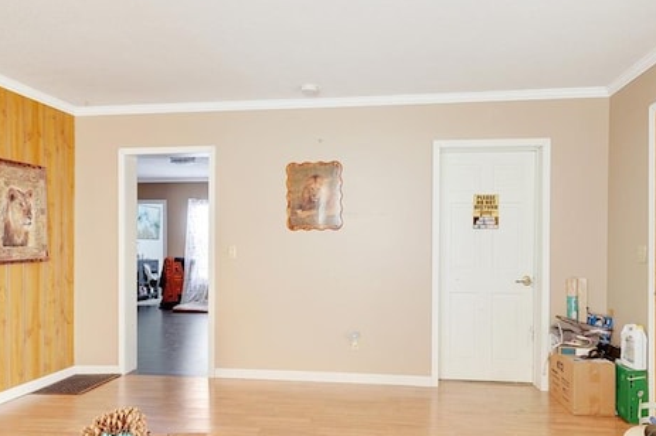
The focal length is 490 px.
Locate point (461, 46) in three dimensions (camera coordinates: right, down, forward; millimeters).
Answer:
(865, -1111, 3222)

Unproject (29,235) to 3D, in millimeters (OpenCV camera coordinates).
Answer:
(-2491, 152, 4132)

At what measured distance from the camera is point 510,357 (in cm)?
430

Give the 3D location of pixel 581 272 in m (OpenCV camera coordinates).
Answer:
(2.13, 0.46, 4.07)

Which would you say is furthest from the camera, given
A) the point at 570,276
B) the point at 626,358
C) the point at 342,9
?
the point at 570,276

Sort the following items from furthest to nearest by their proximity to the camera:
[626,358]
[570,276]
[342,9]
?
1. [570,276]
2. [626,358]
3. [342,9]

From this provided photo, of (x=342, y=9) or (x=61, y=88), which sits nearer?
(x=342, y=9)

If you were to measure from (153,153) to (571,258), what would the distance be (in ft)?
12.7

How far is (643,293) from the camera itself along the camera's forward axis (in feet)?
11.1

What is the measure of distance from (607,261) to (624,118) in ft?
3.78

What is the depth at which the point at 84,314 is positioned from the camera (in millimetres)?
4699

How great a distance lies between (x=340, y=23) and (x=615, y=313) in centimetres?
305

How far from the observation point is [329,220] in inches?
175

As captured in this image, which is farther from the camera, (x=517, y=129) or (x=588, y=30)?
(x=517, y=129)

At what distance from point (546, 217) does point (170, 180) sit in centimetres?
793

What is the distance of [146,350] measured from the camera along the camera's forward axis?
571cm

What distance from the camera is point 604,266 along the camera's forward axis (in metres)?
4.04

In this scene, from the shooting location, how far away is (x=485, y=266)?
4.36m

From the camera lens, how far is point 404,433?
315 centimetres

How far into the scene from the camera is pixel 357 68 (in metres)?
3.65

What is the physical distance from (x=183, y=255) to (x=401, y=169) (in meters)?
6.81

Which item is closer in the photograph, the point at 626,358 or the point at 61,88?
the point at 626,358

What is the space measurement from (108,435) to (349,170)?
3.28m
